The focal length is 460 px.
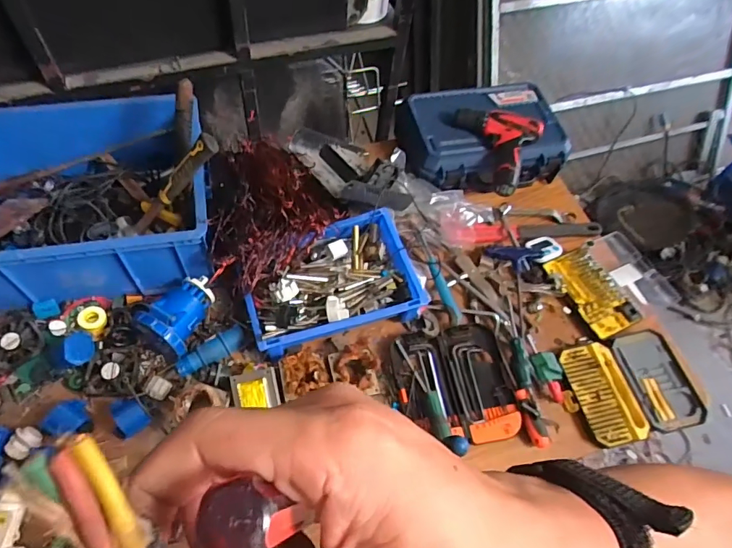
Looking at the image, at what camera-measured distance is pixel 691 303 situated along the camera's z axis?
6.896 ft

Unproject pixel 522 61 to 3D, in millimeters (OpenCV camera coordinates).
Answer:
(582, -797, 1829)

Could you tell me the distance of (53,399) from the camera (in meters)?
0.77

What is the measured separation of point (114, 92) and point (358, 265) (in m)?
0.63

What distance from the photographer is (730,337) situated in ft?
6.75

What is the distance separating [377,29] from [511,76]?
2.968 ft

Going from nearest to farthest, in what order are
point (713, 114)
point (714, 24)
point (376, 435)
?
point (376, 435)
point (714, 24)
point (713, 114)

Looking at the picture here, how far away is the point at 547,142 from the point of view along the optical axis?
3.554ft

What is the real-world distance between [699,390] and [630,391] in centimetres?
15.6

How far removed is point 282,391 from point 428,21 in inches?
67.37

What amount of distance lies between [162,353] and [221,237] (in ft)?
0.82

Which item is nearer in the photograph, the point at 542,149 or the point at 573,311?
the point at 573,311

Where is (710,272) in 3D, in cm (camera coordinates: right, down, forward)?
(148.6, 0.0, 211.6)

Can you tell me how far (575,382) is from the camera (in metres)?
0.89

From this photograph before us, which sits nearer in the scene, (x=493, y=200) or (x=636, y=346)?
(x=636, y=346)

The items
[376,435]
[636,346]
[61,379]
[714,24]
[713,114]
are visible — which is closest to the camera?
[376,435]

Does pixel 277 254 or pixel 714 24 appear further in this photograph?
pixel 714 24

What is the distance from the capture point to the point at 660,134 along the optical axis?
224.0 centimetres

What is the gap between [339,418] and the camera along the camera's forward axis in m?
0.12

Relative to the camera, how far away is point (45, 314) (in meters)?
0.81

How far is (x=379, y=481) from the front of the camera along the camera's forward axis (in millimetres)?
115

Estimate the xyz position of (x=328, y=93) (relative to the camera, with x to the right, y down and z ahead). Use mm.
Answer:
(-120, -558, 1464)

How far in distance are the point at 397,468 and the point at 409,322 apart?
0.80 metres
